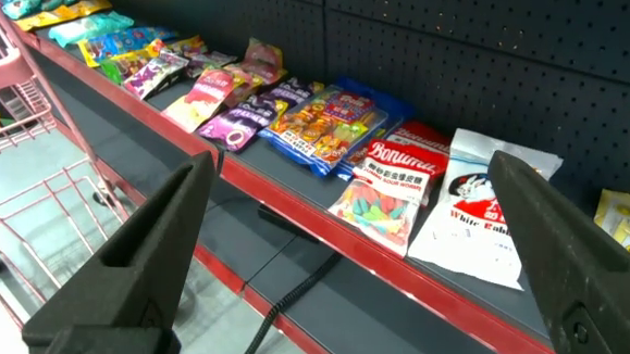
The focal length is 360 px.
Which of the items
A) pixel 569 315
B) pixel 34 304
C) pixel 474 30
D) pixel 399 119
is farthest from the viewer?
pixel 34 304

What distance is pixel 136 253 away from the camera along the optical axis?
8.6 cm

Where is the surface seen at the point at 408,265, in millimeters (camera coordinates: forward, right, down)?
(472, 124, 117)

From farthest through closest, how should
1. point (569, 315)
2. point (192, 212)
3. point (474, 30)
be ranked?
point (474, 30)
point (192, 212)
point (569, 315)

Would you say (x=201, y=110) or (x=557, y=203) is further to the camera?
(x=201, y=110)

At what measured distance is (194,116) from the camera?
71.2 centimetres

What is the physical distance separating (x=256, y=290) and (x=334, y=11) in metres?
0.658

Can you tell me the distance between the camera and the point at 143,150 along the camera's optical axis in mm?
1273

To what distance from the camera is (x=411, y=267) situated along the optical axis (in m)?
0.469

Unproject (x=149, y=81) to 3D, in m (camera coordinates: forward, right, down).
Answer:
(0.806, -0.365, -0.211)

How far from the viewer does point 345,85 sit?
719 mm

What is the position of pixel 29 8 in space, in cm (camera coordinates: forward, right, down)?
(117.5, -91.0, -54.2)

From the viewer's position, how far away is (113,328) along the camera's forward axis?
66 millimetres

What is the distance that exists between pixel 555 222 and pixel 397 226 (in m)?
0.407

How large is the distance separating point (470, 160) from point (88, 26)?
42.64 inches

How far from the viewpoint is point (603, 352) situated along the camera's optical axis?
71 millimetres

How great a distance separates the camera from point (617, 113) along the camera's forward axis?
0.484 m

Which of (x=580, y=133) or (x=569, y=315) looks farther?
(x=580, y=133)

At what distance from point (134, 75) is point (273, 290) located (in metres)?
0.600

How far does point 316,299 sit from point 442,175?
0.486m

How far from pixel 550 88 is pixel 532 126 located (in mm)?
68

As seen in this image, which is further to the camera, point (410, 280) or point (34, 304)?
point (34, 304)

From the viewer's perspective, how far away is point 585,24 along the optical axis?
0.451 m
